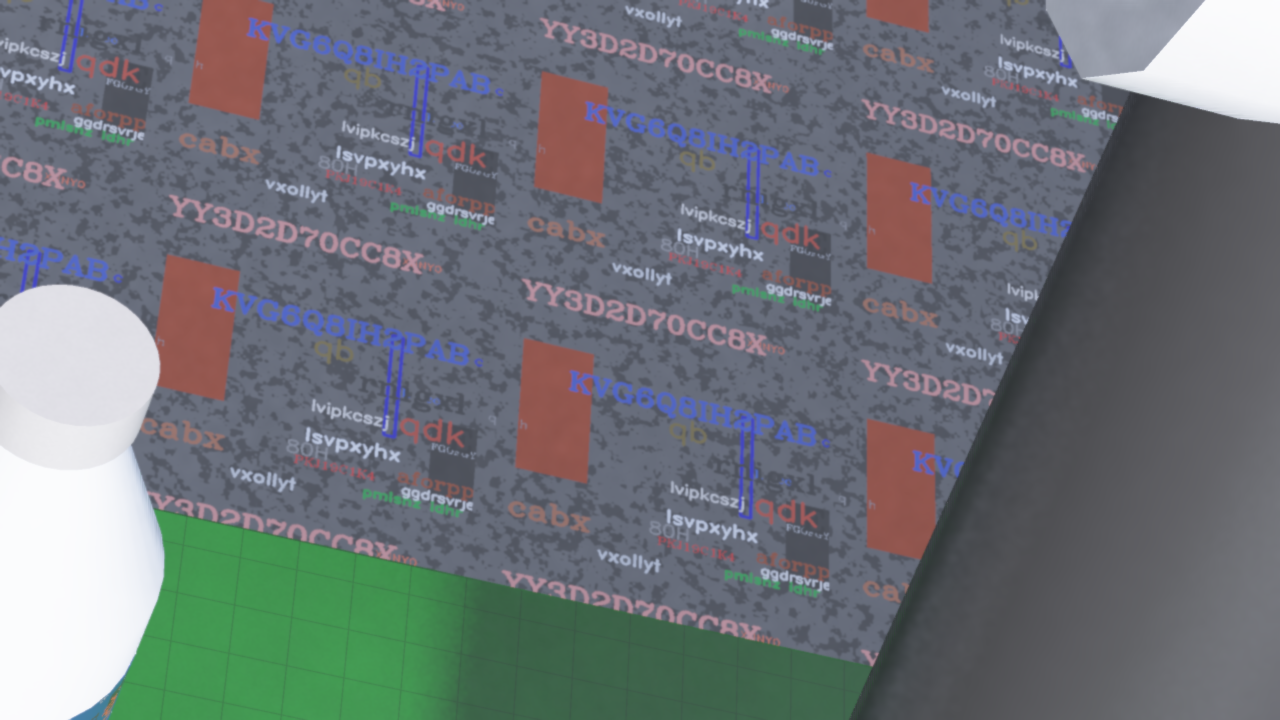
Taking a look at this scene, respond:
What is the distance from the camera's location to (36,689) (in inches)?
28.91

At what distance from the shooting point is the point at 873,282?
2.08 metres

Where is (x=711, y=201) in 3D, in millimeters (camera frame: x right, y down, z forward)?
(36, -80, 2079)

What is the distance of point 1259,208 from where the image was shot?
1.828 feet

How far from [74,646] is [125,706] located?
0.523 feet

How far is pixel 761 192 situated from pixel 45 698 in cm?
137.4

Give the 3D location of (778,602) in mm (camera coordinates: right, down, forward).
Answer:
(65, 114, 1937)

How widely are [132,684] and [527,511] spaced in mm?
1032

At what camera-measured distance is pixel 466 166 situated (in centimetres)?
204.1

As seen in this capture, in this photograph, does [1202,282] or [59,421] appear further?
[59,421]

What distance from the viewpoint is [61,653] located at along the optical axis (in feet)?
2.40

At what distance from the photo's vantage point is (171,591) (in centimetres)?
91.0

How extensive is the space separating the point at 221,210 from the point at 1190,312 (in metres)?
1.43

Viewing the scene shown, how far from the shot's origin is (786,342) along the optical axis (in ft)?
6.69

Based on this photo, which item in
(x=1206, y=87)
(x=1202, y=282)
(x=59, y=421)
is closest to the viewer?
(x=1206, y=87)

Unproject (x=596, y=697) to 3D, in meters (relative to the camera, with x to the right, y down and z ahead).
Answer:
(-0.010, 0.076, 0.929)

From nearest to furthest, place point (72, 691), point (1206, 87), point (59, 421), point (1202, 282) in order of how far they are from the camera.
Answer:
1. point (1206, 87)
2. point (1202, 282)
3. point (59, 421)
4. point (72, 691)

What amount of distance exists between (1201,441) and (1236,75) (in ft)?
0.21

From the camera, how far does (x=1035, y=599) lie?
1.966 feet

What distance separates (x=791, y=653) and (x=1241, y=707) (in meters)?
0.37

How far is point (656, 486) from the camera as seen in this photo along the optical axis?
195.6 centimetres

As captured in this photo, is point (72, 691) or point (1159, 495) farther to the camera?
point (72, 691)

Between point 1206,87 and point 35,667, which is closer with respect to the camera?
point 1206,87
